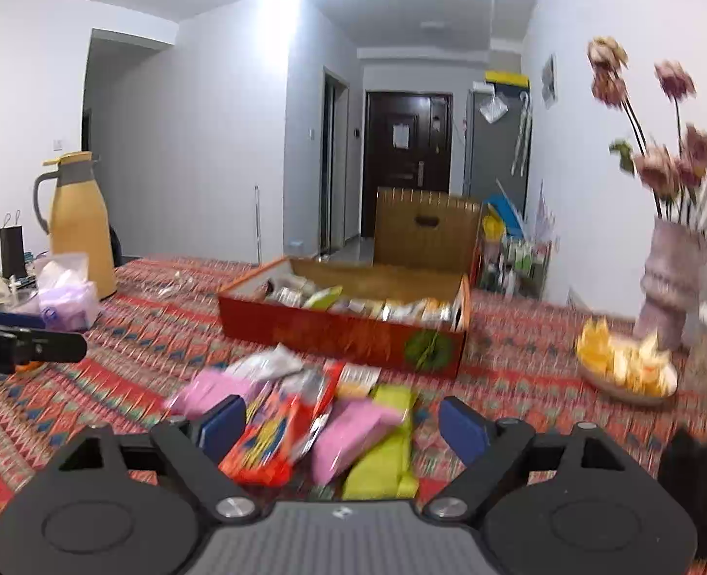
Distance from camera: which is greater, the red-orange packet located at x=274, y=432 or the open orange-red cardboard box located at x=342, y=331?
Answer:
The open orange-red cardboard box
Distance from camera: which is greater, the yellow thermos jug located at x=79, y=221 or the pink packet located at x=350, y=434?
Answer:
The yellow thermos jug
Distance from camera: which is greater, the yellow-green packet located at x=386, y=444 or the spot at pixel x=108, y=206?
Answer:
The spot at pixel x=108, y=206
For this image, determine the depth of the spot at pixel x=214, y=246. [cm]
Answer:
321.4 cm
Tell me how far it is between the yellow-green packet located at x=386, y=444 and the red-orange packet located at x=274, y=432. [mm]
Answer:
91 mm
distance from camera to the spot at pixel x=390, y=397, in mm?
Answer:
345 mm
